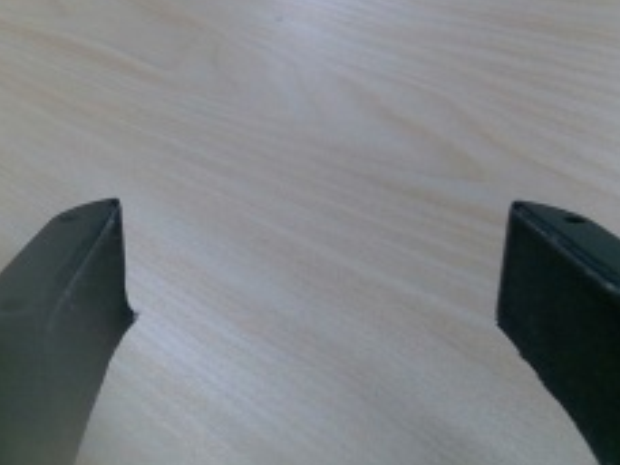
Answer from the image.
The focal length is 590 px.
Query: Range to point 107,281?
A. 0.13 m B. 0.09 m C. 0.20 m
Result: B
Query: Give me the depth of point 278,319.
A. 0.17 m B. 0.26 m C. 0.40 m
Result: A
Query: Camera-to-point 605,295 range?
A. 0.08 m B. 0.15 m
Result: A
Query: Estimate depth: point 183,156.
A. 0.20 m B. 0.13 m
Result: A
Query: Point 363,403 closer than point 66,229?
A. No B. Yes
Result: A
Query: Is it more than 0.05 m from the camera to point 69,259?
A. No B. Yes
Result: B
